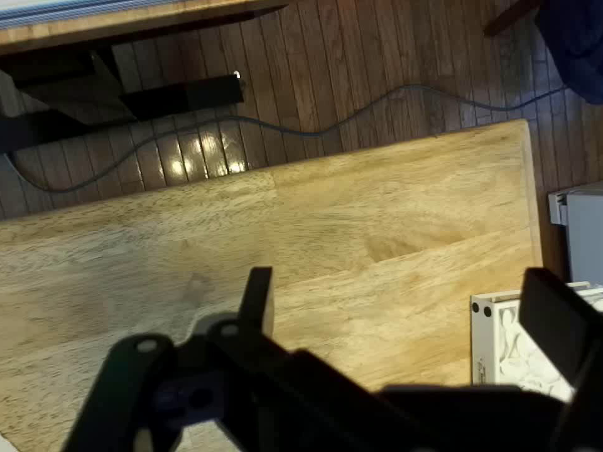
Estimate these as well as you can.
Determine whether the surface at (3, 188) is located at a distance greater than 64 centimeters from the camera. Yes.
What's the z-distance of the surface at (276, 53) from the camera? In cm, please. 133 centimeters.
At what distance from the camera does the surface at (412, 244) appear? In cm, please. 46 centimeters.
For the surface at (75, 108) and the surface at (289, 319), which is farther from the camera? The surface at (75, 108).
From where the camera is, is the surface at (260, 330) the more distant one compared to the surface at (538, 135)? No.
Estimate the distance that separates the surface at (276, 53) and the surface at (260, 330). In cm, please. 132 centimeters.
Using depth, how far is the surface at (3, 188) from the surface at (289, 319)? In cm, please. 108 centimeters.
